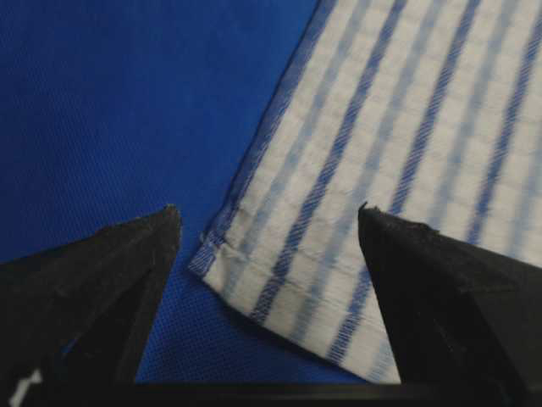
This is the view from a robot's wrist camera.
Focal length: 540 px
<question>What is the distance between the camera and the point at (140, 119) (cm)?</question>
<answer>Approx. 19.4 cm</answer>
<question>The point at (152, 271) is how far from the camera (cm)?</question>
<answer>Approx. 14.3 cm</answer>
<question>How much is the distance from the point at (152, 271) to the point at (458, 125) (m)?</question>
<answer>Approx. 0.118 m</answer>
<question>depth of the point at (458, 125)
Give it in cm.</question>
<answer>Approx. 18.9 cm</answer>
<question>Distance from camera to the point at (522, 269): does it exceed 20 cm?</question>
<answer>No</answer>
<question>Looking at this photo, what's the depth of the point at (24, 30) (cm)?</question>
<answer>Approx. 21.0 cm</answer>
